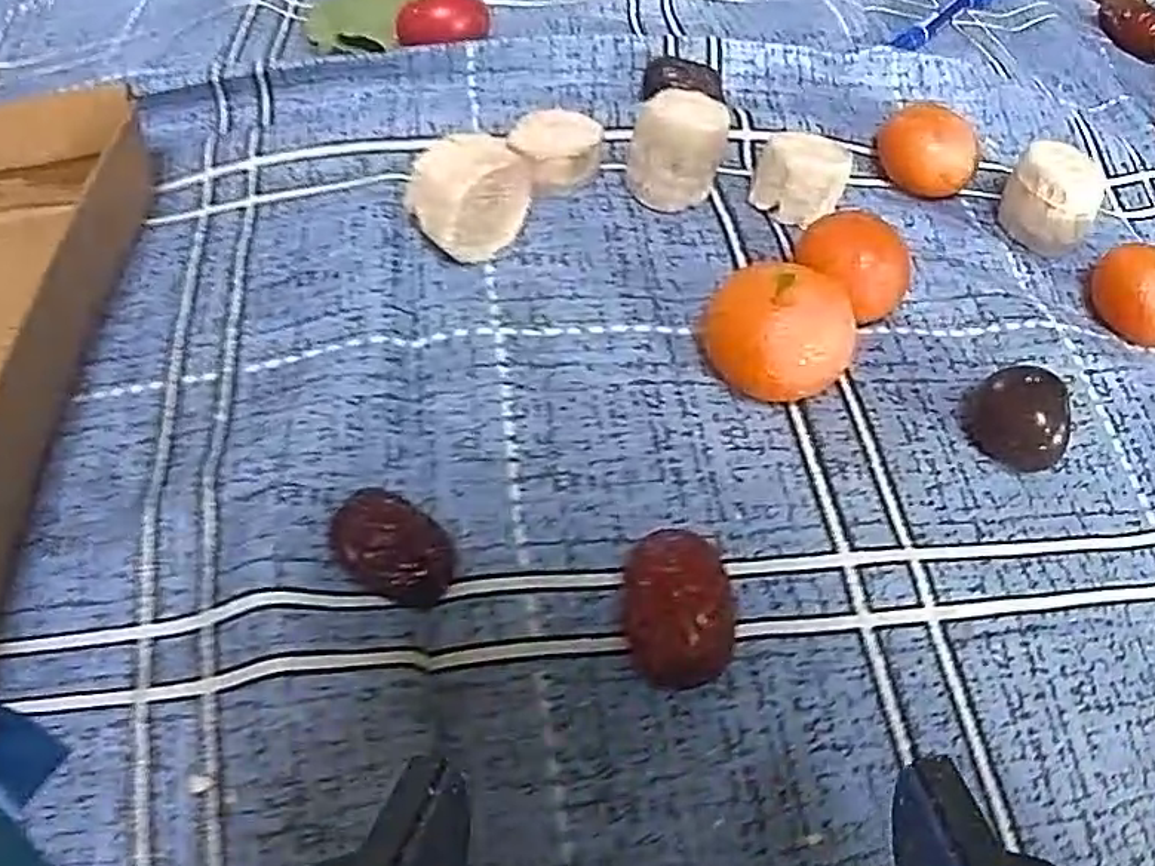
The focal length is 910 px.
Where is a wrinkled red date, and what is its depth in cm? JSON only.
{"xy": [673, 583], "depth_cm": 17.2}
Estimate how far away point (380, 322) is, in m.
0.216
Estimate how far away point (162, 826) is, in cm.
14.7
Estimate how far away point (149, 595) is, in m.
0.172
